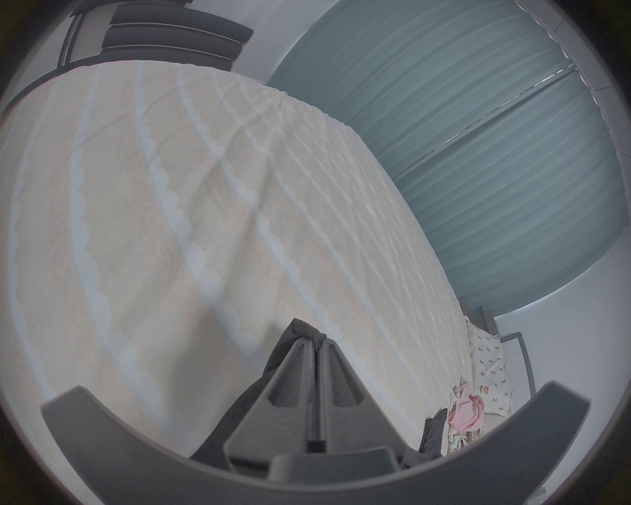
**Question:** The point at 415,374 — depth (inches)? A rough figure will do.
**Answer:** about 10 in

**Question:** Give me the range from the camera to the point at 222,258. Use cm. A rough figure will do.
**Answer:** about 13 cm

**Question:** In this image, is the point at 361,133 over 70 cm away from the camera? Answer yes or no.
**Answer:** yes

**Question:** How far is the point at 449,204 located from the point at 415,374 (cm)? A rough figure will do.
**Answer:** about 133 cm

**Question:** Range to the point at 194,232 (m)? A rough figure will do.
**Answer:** about 0.12 m

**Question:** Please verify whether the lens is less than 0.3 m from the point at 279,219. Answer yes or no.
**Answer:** yes

